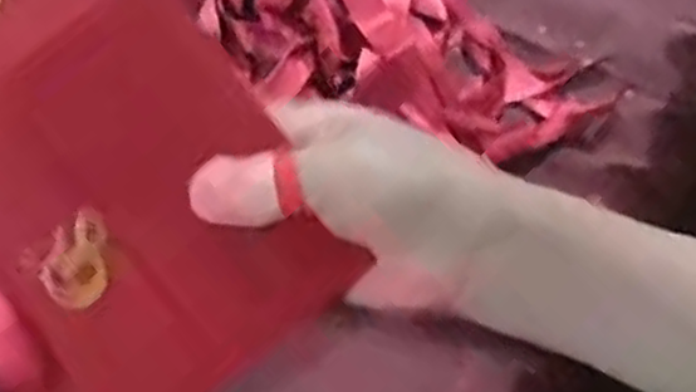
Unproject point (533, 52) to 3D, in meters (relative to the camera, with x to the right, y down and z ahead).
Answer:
(0.102, -0.079, 0.514)

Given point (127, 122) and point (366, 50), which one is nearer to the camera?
point (127, 122)

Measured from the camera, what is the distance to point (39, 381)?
329 millimetres

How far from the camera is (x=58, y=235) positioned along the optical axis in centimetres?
33.4

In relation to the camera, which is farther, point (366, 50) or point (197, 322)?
point (366, 50)

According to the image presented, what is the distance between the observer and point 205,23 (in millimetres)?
514

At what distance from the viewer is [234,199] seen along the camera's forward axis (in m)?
0.331

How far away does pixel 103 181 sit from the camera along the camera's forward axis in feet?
1.103

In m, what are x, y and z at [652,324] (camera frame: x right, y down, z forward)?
(0.119, 0.050, 0.360)

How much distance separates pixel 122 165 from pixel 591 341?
0.636 ft

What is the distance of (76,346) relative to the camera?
335mm

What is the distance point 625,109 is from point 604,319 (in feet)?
0.530

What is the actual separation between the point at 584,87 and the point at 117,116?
0.878 ft

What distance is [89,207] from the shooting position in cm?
33.6

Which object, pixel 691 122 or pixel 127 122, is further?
pixel 691 122

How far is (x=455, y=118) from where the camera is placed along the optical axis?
1.588 ft

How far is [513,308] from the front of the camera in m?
0.359

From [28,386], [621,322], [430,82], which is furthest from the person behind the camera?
[430,82]

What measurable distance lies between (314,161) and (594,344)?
0.135 metres

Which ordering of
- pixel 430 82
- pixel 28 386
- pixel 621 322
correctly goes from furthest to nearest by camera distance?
pixel 430 82 → pixel 621 322 → pixel 28 386

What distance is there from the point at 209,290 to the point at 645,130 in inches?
10.08

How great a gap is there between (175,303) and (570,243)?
149 mm

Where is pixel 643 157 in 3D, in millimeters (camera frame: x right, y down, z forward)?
(154, -20, 482)
